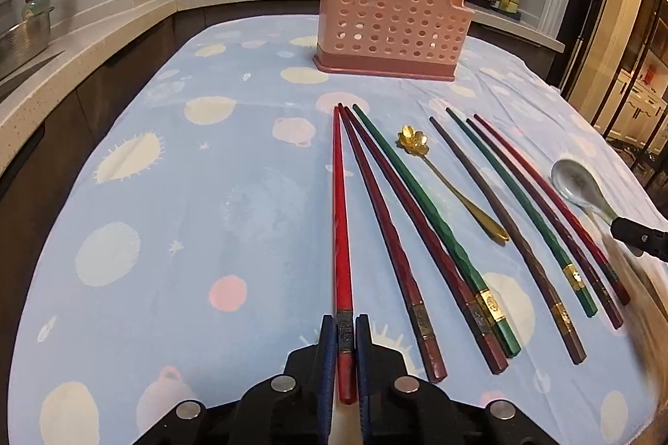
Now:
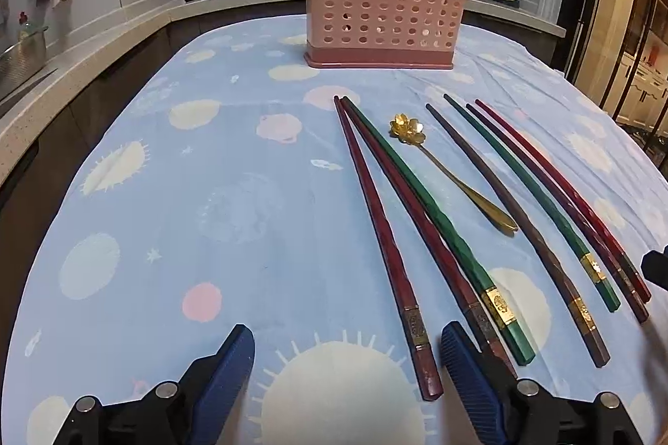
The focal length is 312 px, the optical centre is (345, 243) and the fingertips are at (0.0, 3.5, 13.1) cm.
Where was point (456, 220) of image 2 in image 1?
[456, 229]
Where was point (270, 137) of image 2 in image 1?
[285, 140]
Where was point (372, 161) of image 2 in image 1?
[380, 170]
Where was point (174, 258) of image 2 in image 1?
[196, 251]
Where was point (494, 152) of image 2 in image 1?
[490, 167]
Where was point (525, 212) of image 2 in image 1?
[516, 225]
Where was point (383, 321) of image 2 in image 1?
[393, 314]
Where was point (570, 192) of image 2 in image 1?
[559, 206]
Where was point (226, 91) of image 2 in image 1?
[240, 89]
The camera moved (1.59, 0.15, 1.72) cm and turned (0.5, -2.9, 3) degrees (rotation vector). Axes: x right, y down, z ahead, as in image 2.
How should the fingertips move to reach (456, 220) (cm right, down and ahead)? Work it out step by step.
In image 1: (456, 229)
Lens distortion: small
Without the rotation = (456, 229) rotated by (-0.5, 2.9, -3) degrees = (473, 225)
Disparity in x = 473 - 456 = 17 px
Pixels from centre = 473 - 345 = 128 px
Depth = (focal length * move right - pixels from centre * move ahead) / disparity = (312 * 1.59 - 128 * 1.72) / 17 = (496.08 - 220.16) / 17 = 275.92 / 17 = 16.2 cm
Right of the camera ≈ 6.1 cm
Down from the camera ≈ -1.2 cm
Offset = (right, down, depth) - fingertips = (6.1, -1.2, 16.2) - (0.0, 3.5, 13.1) = (6.1, -4.7, 3.1) cm
Between the fingers? no
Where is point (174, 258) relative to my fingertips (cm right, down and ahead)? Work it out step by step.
In image 1: (196, 251)
Lens distortion: too large to triangulate
Depth ≈ 14.3 cm
Right of the camera ≈ -8.7 cm
Down from the camera ≈ 0.8 cm
Offset = (right, down, depth) - fingertips = (-8.7, 0.8, 14.3) - (0.0, 3.5, 13.1) = (-8.7, -2.7, 1.2) cm
Between the fingers? no
